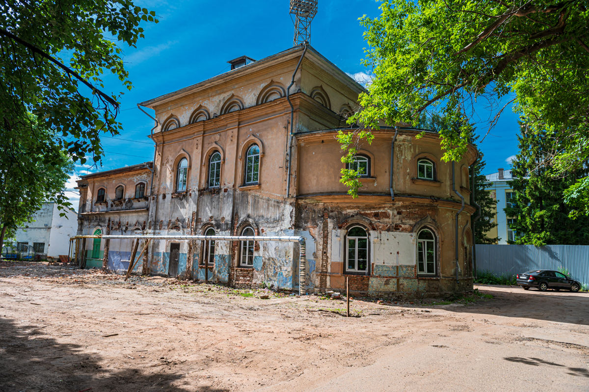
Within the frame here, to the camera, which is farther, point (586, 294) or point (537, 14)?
point (586, 294)

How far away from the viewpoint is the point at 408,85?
881 centimetres

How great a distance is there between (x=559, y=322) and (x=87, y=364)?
11.8 m

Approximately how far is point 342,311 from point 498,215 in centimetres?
3316

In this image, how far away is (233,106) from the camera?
1873 centimetres

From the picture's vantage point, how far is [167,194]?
20875 mm

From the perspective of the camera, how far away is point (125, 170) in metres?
24.4

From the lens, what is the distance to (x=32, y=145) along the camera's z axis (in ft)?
20.9

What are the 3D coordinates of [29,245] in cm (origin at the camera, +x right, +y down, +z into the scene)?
(-2800, 522, 3825)

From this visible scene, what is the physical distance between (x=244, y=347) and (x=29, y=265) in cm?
2913

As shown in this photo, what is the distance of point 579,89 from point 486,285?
18705 mm

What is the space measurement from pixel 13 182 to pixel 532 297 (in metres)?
19.9

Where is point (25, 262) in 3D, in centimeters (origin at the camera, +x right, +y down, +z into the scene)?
(-2364, 584, 3177)

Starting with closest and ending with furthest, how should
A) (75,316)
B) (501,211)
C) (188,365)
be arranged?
(188,365), (75,316), (501,211)

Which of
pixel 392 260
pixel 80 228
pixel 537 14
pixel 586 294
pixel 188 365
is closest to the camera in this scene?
pixel 188 365

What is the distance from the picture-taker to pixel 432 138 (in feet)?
47.3

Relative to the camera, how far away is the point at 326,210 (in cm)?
1461

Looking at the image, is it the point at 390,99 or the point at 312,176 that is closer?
the point at 390,99

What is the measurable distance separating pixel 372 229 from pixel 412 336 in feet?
21.0

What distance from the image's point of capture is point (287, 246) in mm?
15094

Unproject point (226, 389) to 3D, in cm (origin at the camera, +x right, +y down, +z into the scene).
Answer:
(-86, 245, 460)

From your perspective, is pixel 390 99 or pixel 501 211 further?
pixel 501 211

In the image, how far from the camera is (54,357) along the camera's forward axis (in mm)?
5512
